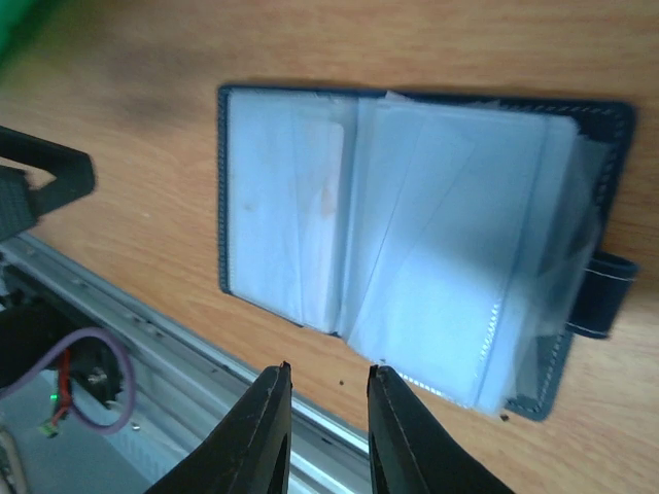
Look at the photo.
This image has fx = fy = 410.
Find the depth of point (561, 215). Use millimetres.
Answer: The distance between the lens and point (561, 215) is 107 millimetres.
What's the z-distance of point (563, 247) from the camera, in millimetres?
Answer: In this image, the depth of point (563, 247) is roughly 108 millimetres.
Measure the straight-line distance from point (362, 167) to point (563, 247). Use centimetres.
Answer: The real-world distance between point (362, 167) and point (563, 247) is approximately 6.9 centimetres.
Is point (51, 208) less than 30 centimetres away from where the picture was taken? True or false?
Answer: true
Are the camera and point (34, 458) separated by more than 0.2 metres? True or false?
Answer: true
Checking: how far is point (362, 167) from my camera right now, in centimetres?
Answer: From the lens, point (362, 167) is about 14.6 centimetres away.
